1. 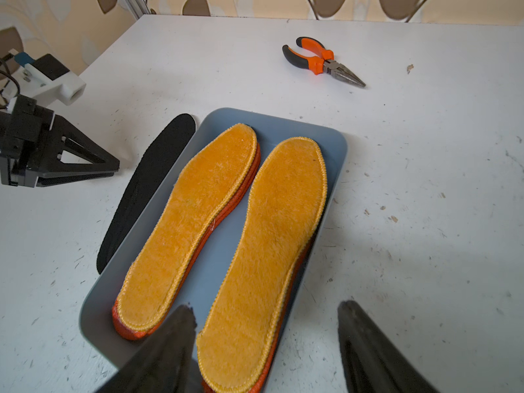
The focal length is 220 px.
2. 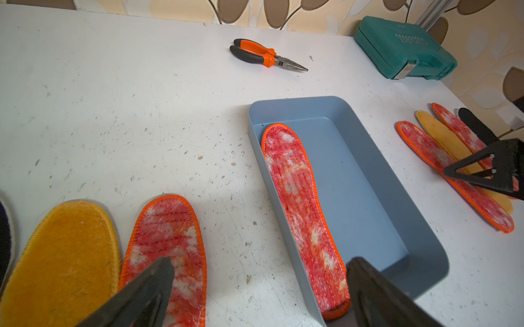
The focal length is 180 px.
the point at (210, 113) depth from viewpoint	28.7 cm
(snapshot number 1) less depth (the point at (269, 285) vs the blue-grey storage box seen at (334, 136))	the point at (269, 285)
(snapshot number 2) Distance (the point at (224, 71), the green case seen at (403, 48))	46.0 cm
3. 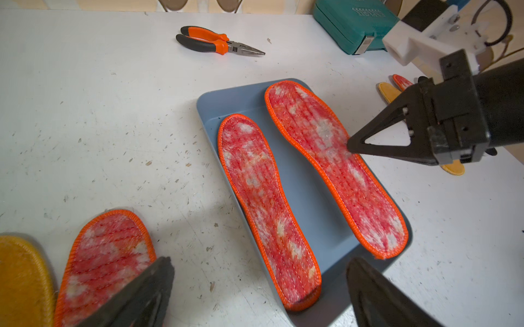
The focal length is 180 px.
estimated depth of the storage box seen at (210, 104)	25.4 cm
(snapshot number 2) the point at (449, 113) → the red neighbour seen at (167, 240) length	66.6 cm
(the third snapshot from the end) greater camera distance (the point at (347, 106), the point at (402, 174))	the point at (347, 106)
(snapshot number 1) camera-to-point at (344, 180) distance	25.8 cm
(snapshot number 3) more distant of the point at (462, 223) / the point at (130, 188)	the point at (462, 223)
